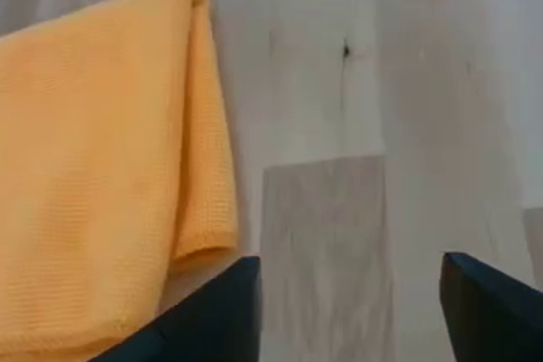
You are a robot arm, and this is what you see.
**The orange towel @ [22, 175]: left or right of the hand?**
Left

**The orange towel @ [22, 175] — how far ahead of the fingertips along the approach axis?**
4.1 inches

